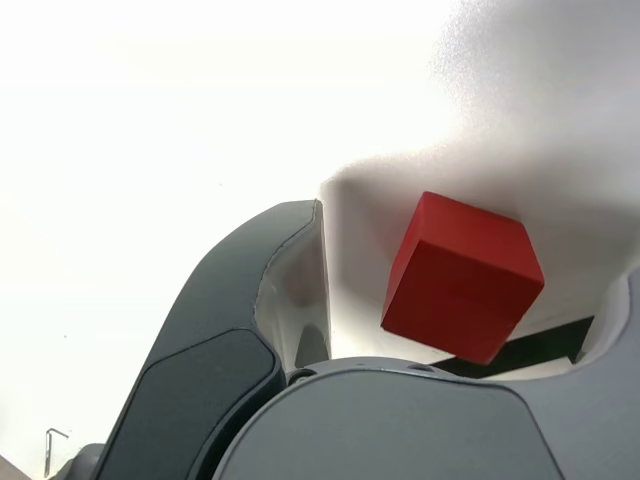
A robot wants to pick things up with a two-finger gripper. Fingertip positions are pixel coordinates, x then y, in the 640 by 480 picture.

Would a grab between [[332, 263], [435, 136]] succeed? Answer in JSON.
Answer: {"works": false, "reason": "slips"}

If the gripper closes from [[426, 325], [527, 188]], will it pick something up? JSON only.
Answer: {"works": true}

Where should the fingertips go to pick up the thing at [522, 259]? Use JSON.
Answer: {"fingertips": [[360, 203], [559, 292]]}

